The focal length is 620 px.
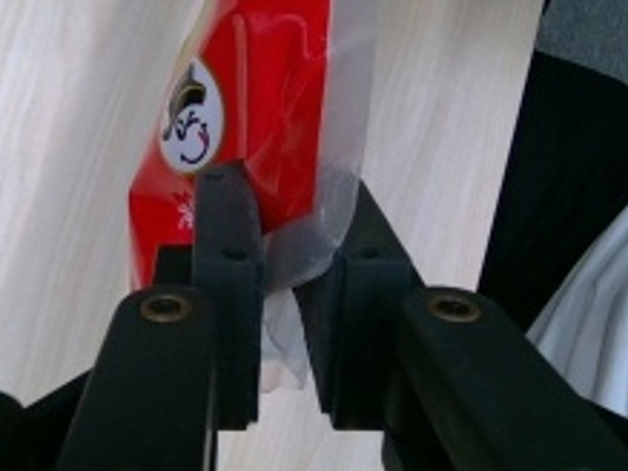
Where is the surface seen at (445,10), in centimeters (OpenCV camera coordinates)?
(7.7, -13.5, 38.0)

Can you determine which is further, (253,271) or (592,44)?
(592,44)

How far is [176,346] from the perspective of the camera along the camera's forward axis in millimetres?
69

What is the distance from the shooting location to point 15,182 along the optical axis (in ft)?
1.06

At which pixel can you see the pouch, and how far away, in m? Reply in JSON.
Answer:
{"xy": [270, 145], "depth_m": 0.109}

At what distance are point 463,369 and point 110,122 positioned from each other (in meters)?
0.31

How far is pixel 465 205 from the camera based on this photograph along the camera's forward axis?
14.49 inches

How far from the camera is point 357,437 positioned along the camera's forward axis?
34.2 centimetres

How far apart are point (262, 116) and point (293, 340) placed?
40 millimetres

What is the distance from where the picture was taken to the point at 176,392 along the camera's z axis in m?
0.06

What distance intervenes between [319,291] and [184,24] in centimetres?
29.8

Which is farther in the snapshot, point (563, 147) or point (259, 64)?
point (563, 147)

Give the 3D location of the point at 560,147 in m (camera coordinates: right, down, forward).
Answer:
(0.170, -0.062, 0.457)

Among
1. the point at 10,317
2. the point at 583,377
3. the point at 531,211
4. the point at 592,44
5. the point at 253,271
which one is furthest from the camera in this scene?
the point at 592,44

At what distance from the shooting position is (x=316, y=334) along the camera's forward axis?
0.308ft

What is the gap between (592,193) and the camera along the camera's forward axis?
17.83 inches

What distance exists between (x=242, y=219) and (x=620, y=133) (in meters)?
0.44

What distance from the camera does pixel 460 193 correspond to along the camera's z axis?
1.208 feet
